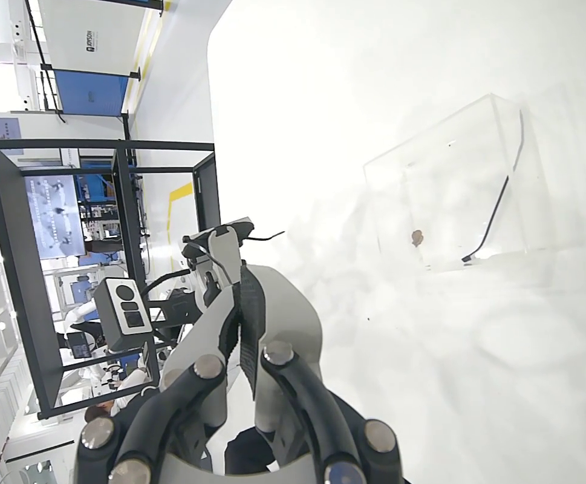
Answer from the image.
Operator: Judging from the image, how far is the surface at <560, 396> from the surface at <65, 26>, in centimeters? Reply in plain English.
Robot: The surface at <65, 26> lies at a distance from the surface at <560, 396> of about 362.6 centimeters.
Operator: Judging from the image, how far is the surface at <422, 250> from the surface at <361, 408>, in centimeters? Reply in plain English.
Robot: The surface at <361, 408> lies at a distance from the surface at <422, 250> of about 20.0 centimeters.
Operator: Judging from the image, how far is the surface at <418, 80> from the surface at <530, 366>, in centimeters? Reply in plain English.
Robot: The surface at <530, 366> lies at a distance from the surface at <418, 80> of about 22.2 centimeters.
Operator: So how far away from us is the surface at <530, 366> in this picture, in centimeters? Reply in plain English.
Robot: Relative to the camera, the surface at <530, 366> sits at a depth of 19.9 centimeters.
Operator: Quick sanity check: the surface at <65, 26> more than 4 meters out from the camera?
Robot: no
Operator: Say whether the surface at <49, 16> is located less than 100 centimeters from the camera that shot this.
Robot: no
